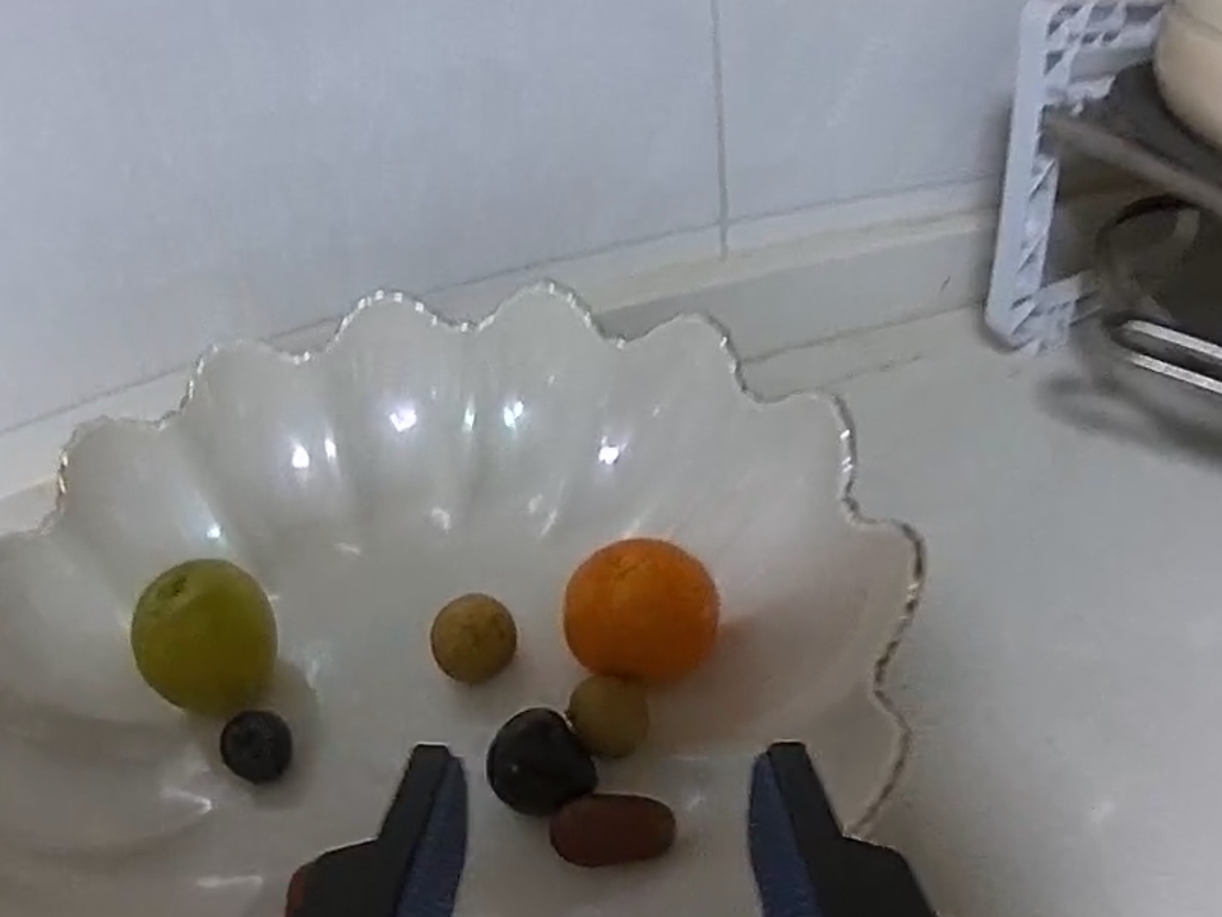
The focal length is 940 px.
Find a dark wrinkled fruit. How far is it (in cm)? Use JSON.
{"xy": [538, 764], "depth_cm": 23.7}
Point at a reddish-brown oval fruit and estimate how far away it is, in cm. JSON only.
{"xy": [597, 834], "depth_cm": 22.6}
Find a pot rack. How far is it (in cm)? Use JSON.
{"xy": [1078, 44], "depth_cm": 30.2}
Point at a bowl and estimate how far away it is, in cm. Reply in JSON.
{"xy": [412, 463], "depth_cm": 34.2}
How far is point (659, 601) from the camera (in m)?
0.261
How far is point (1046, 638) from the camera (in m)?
0.286
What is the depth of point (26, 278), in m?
0.295
